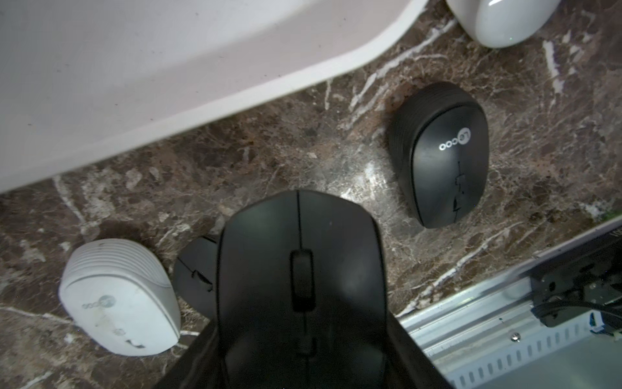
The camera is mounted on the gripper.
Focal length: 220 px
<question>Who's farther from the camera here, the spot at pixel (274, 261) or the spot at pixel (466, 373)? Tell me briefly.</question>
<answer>Probably the spot at pixel (466, 373).</answer>
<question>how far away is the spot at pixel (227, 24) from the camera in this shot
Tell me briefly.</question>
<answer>Around 12.6 cm.</answer>
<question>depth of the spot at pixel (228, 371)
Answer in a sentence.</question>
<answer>It's roughly 6.7 cm from the lens.</answer>
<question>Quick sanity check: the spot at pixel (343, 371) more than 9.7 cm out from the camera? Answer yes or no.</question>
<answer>No.</answer>
